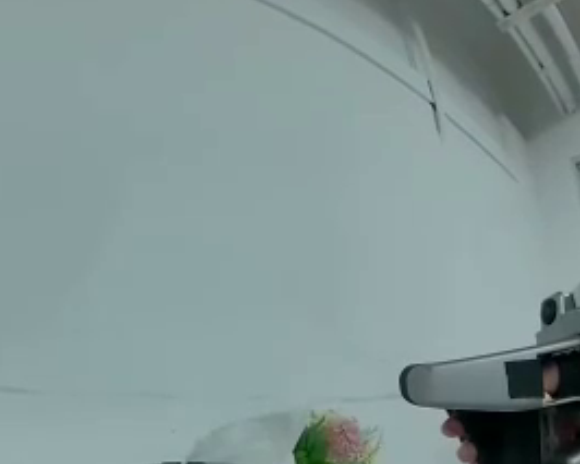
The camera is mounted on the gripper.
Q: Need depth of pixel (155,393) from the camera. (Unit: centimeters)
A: 48
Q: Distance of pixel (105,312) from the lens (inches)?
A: 18
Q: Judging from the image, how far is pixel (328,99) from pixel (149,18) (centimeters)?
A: 51
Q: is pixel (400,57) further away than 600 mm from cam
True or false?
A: True
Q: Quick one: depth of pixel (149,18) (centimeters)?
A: 68
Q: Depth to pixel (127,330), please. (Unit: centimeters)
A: 48
